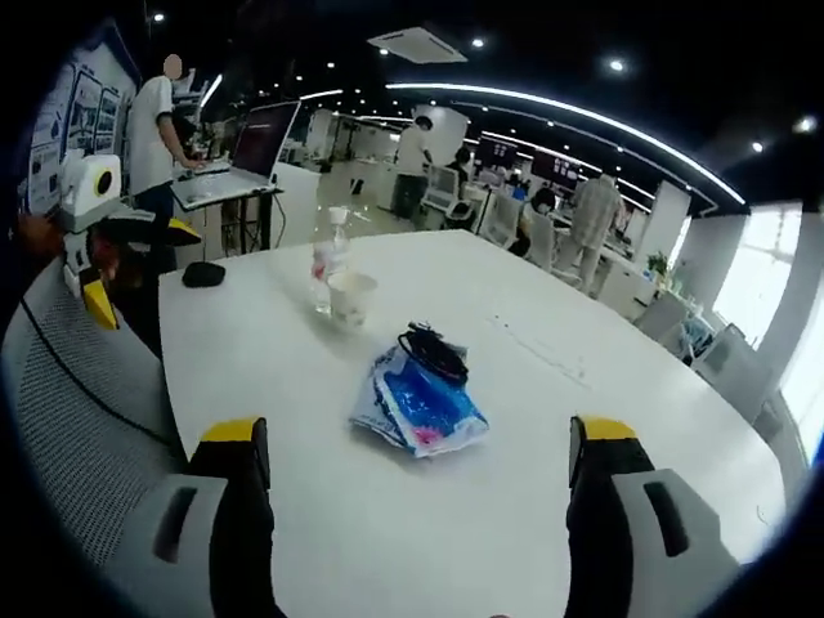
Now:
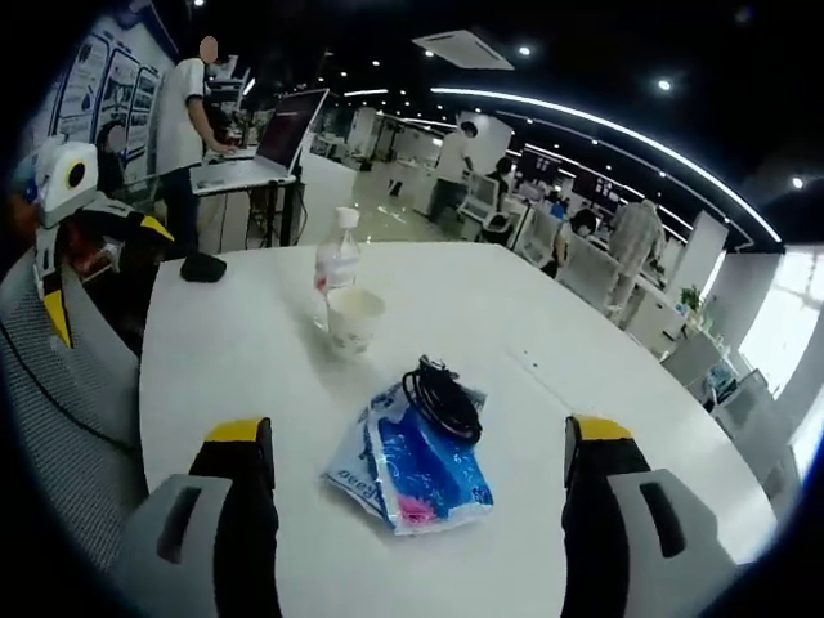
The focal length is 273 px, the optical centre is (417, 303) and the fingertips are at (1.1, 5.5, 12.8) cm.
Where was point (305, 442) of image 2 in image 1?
[327, 400]
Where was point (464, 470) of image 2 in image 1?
[460, 398]
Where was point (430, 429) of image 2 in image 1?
[428, 372]
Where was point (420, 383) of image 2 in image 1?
[413, 341]
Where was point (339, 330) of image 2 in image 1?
[341, 306]
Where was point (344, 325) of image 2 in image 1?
[346, 301]
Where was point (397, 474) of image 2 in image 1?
[407, 412]
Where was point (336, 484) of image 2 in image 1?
[361, 424]
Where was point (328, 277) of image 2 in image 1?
[327, 265]
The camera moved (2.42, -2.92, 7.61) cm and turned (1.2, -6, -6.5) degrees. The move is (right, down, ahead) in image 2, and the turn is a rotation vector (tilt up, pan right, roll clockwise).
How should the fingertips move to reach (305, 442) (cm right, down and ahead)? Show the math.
In image 1: (327, 400)
Lens distortion: too large to triangulate
Depth ≈ 23.7 cm
Right of the camera ≈ -11.5 cm
Down from the camera ≈ 14.3 cm
From the fingertips = (right, down, depth) − fingertips = (-11.5, 14.3, 23.7) − (1.1, 5.5, 12.8) = (-12.6, 8.8, 10.9) cm
Between the fingers? no
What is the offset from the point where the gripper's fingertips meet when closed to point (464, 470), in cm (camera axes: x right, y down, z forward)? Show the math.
In image 1: (460, 398)
Lens distortion: too large to triangulate
Depth ≈ 20.0 cm
Right of the camera ≈ 4.0 cm
Down from the camera ≈ 14.3 cm
From the fingertips = (right, down, depth) − fingertips = (4.0, 14.3, 20.0) − (1.1, 5.5, 12.8) = (2.9, 8.8, 7.2) cm
Between the fingers? no
